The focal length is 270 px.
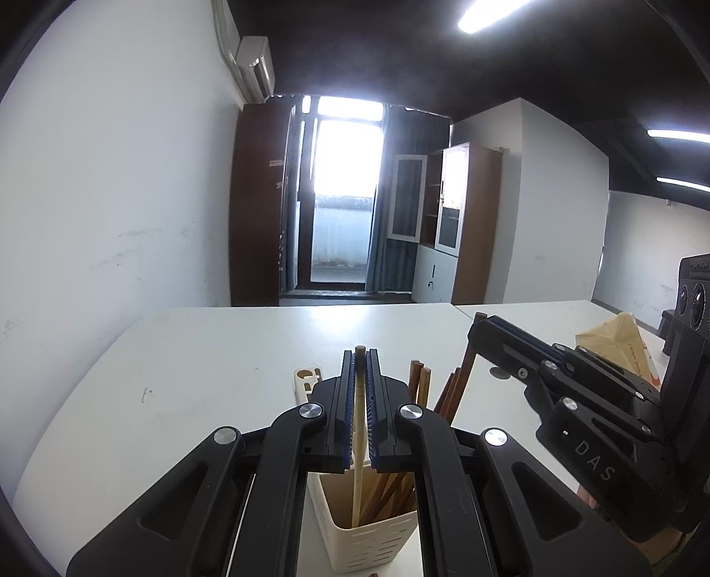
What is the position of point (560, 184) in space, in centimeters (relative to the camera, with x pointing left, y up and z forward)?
(-186.2, 101.4, 186.3)

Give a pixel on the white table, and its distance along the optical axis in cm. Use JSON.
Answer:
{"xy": [199, 377], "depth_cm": 47.5}

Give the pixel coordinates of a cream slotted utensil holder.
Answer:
(374, 539)

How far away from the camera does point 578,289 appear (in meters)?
2.260

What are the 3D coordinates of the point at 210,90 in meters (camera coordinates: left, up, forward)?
(0.837, 1.139, 1.031)

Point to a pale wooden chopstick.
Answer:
[358, 444]

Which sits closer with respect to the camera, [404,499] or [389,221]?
[404,499]

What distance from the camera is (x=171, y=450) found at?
0.947 ft

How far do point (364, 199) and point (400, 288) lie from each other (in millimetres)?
1145

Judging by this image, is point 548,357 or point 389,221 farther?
point 389,221

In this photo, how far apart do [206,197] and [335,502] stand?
1.667 m

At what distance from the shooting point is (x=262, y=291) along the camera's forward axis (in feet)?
7.139

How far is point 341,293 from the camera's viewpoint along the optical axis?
321.6 cm

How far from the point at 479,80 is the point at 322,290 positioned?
115.94 inches

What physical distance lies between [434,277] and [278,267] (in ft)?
4.835

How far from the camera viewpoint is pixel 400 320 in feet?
2.760

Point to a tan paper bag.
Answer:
(621,346)

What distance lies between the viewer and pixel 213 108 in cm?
115.5

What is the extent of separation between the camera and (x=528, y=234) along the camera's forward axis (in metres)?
1.972

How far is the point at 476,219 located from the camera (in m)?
2.144

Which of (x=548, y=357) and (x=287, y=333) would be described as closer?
(x=548, y=357)
